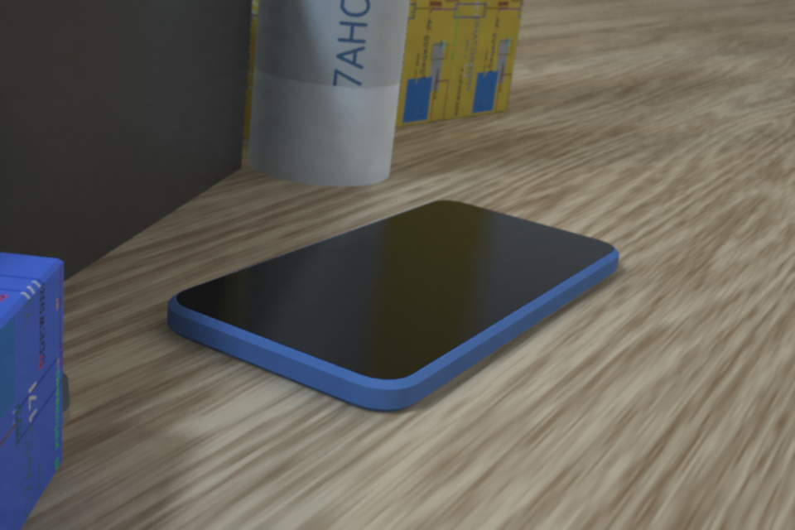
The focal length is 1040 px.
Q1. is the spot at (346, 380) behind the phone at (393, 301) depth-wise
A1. No

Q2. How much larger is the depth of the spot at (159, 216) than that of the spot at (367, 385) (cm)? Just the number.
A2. 11

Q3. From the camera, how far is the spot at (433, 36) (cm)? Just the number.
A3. 53

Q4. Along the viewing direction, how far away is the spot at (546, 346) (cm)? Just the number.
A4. 28

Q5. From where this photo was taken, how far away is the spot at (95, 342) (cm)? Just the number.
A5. 25

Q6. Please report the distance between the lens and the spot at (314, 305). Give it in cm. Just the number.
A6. 27

